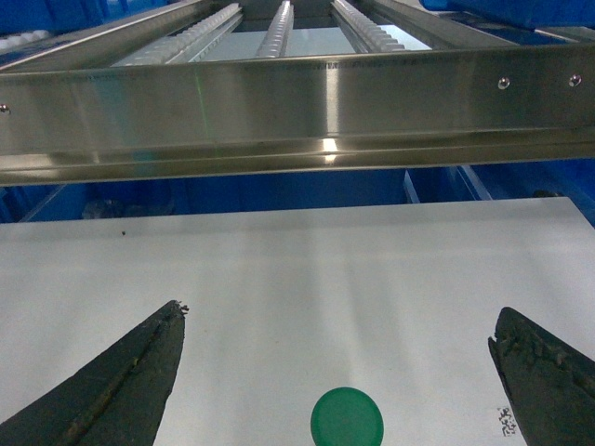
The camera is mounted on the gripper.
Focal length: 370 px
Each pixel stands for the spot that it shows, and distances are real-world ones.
(1) What is the Euclidean distance between point x=520, y=382 and point x=330, y=242?
Solution: around 298 millimeters
(2) What's the 3D distance point x=364, y=282 to point x=271, y=268?
Solution: around 89 millimeters
(3) Point x=330, y=242 — depth?
Solution: around 383 millimeters
(4) Which of point x=271, y=268 and point x=433, y=116 is at the front, depth-wise?
Solution: point x=433, y=116
(5) If I'm looking through this camera, how far away is point x=531, y=269?
Solution: around 351 millimeters
(6) How far back is point x=364, y=282 relative to point x=520, y=382, as seen by the camera?
Solution: around 258 millimeters
